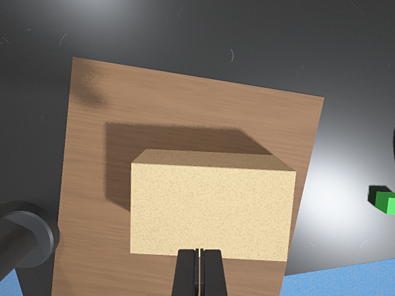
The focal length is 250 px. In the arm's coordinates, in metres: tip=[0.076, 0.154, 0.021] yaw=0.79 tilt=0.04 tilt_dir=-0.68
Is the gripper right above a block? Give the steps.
Block: at (390, 203)
Where the gripper would land: (199, 191)
Gap right in the image ≈ 0.265 m
Gap up in the image ≈ -0.037 m
Image right, in the arm's axes = (cos(yaw), sin(yaw)) = (cos(0.79), sin(0.79)) = (0.704, 0.710)
Image up, in the arm's axes = (-sin(yaw), cos(yaw)) = (-0.710, 0.704)
Move = gap right × image right + gap up × image up = 0.265 × (0.704, 0.710) + (-0.037) × (-0.710, 0.704) = (0.213, 0.162) m
Goal = tip + move = (0.076, 0.154) + (0.213, 0.162) = (0.289, 0.316) m
Length of the move = √(0.213² + 0.162²) = 0.268 m
Lined up (within 0.02 m)? 0.268 ≥ 0.02, so no
